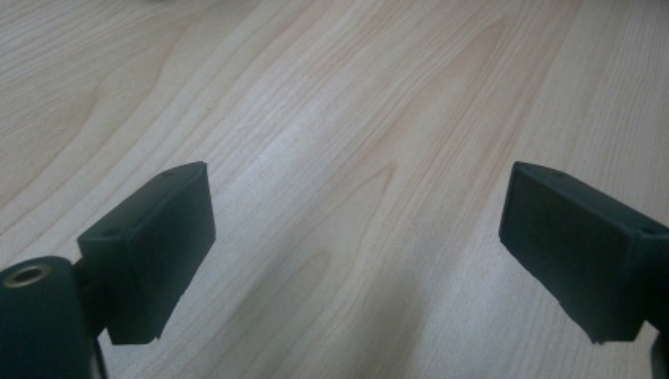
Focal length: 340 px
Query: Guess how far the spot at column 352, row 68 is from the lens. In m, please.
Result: 0.179 m.
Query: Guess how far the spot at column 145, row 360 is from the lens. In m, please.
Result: 0.103 m.
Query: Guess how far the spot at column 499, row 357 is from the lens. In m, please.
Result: 0.114 m.
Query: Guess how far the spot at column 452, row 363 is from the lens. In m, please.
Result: 0.111 m.
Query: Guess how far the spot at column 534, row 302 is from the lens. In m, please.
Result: 0.125 m.
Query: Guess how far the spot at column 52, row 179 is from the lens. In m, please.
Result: 0.130 m.
